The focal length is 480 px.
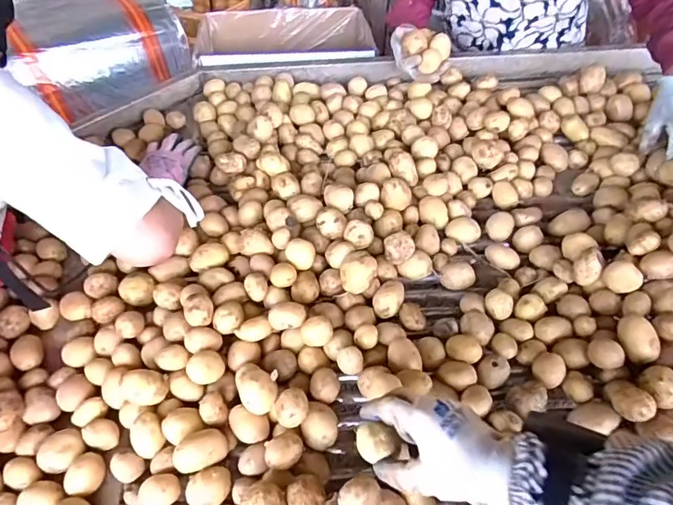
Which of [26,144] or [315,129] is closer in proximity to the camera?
[26,144]

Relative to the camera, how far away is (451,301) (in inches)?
26.91

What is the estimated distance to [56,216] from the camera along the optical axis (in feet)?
1.85

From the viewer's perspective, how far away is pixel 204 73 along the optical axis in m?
1.00

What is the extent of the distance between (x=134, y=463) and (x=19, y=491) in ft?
0.41

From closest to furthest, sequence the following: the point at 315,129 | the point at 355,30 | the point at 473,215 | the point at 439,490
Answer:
the point at 439,490 → the point at 473,215 → the point at 315,129 → the point at 355,30

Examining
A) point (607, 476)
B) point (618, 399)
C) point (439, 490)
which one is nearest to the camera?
point (607, 476)

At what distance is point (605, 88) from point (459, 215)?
40.0 cm

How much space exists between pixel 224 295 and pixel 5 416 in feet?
0.93

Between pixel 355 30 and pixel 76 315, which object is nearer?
pixel 76 315

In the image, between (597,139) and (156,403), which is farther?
(597,139)

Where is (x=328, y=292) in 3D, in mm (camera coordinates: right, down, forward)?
(-11, 57, 667)

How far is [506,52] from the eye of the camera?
0.94m

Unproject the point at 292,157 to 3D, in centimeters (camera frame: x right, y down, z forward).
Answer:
(-7.7, -16.8, 84.3)

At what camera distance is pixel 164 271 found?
70.8cm

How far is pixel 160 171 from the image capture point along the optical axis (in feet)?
2.57

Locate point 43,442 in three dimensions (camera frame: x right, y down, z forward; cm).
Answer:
(-34.5, 22.3, 55.9)

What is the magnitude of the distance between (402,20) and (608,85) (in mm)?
413

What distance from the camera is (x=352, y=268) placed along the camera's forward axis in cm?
64.8

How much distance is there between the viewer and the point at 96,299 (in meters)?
0.68

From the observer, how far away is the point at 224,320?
1.976ft

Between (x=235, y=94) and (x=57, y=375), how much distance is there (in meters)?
0.61

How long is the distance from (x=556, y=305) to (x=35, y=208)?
0.67 m
